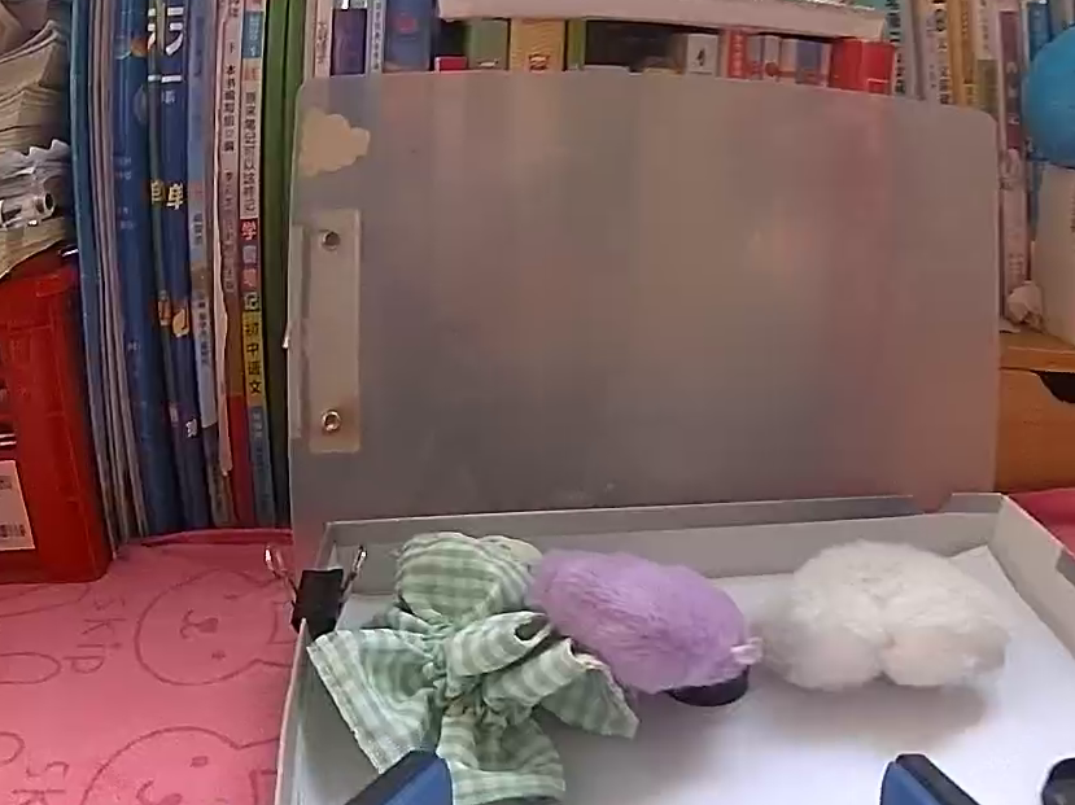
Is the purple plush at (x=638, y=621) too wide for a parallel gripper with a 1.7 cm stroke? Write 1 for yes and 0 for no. 1
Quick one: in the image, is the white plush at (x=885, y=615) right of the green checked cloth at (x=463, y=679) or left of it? right
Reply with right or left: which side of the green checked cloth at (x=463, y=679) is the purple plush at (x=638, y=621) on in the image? right
